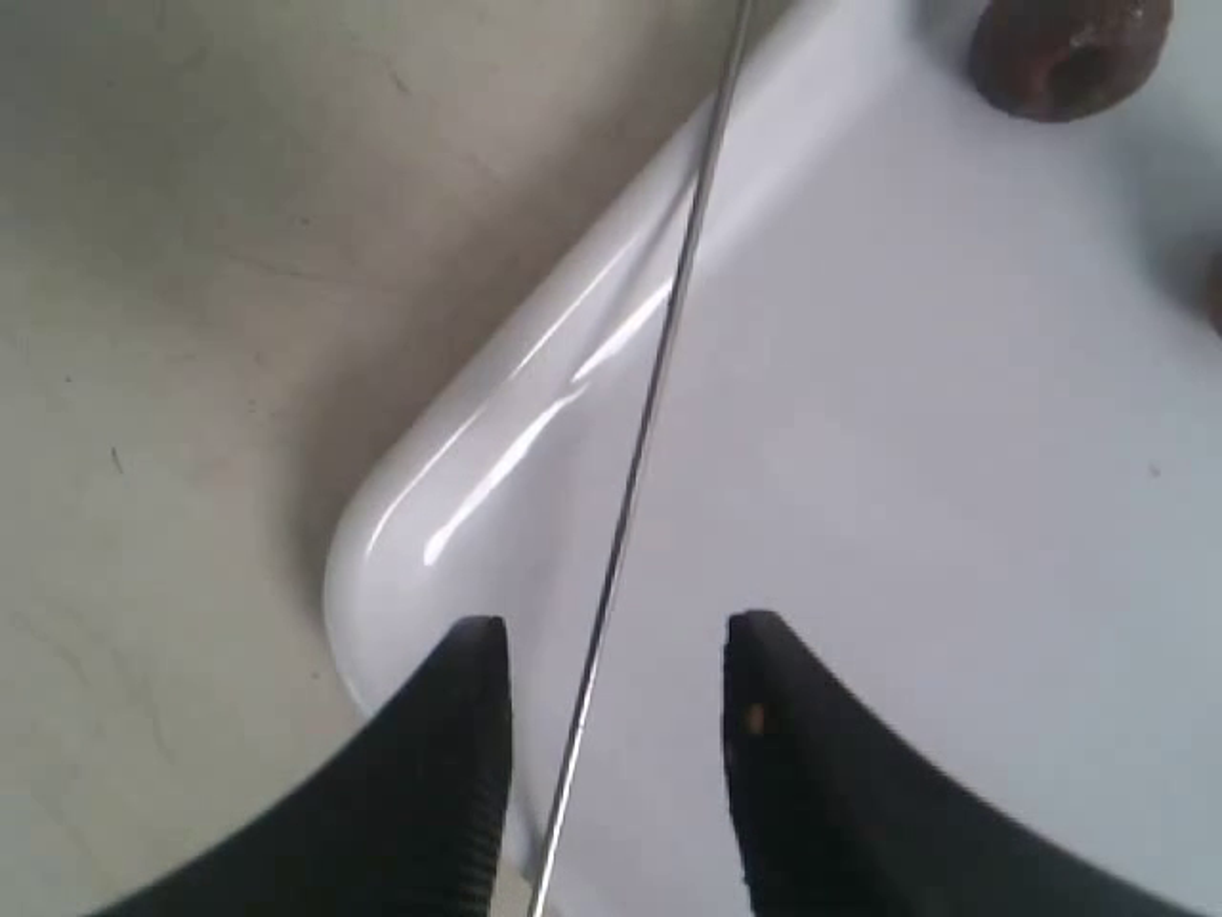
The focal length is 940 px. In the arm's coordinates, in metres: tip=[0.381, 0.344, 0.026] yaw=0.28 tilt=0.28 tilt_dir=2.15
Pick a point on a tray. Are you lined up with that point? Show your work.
Tray: at (940, 434)
Spot straight below the gripper: (633, 602)
Error right in the image ≈ 0.049 m
Error up in the image ≈ 0.030 m
Image right, in the arm's axes = (cos(yaw), sin(yaw)) = (cos(0.28), sin(0.28)) = (0.961, 0.276)
Image up, in the arm's axes = (-sin(yaw), cos(yaw)) = (-0.276, 0.961)
Move = error right * image right + error up * image up = 0.049 * (0.961, 0.276) + 0.030 * (-0.276, 0.961) = (0.039, 0.042) m
New position = tip + move = (0.381, 0.344) + (0.039, 0.042) = (0.420, 0.386) m
Distance to move = sqrt(0.039^2 + 0.042^2) = 0.057 m
Lined up (within 0.02 m)? 0.057 >= 0.02, so no
